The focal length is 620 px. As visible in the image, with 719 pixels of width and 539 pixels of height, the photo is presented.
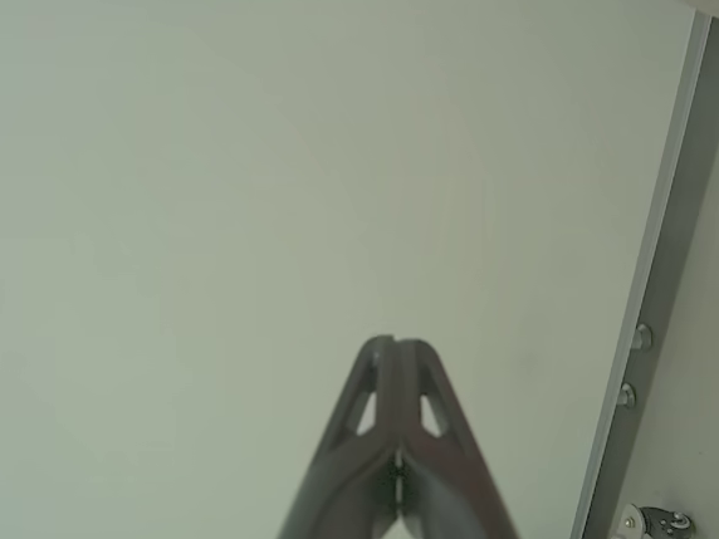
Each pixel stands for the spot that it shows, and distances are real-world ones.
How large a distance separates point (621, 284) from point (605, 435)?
246 mm

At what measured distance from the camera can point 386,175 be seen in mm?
708

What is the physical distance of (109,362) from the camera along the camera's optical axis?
755 millimetres

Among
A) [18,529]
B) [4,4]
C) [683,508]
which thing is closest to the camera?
[4,4]

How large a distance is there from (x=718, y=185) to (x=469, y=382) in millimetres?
372

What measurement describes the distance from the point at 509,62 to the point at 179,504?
700 millimetres

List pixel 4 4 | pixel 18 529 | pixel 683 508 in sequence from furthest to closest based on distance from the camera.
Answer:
pixel 18 529
pixel 683 508
pixel 4 4

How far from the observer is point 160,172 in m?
0.685

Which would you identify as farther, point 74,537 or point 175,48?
point 74,537

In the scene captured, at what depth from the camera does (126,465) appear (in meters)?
0.811

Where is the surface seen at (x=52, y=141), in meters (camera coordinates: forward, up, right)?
(0.658, 0.128, -0.310)

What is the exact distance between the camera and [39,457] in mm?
789

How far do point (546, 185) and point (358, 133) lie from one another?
22.2 cm

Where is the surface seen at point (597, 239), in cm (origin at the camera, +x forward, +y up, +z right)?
(75.6, 3.6, 28.9)

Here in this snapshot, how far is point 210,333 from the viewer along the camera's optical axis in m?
0.759

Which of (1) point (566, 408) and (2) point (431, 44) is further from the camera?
(1) point (566, 408)

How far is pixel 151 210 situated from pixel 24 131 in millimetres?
139

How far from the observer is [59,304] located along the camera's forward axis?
721 millimetres

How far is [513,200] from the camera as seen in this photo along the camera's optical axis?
72.8 centimetres

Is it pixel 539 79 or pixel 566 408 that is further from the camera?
pixel 566 408

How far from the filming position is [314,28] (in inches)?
25.47

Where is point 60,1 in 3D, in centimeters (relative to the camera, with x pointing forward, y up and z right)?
(61.7, 24.6, -27.6)

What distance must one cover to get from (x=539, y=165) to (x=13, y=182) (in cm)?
56.3
